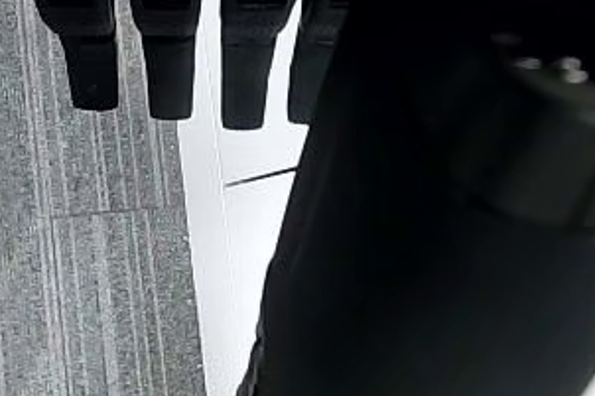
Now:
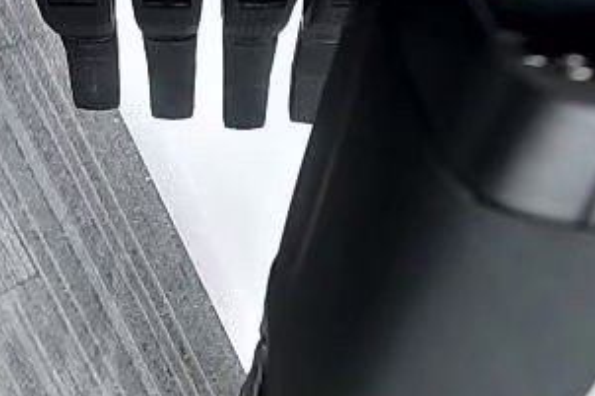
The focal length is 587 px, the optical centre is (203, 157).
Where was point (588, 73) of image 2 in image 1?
on the gripper
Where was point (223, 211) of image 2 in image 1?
out of view
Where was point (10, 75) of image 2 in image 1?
[114, 236]
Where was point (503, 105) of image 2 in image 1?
on the gripper
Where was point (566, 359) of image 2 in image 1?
on the gripper
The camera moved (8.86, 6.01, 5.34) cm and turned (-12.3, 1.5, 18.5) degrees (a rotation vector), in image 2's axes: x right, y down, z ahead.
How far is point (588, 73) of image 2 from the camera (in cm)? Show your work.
Same point in image 1: it moves with the camera, so can't triangulate
Depth ≈ 5.0 cm
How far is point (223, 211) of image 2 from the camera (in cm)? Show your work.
Same point in image 1: out of view, so can't triangulate
Depth ≈ 53.3 cm
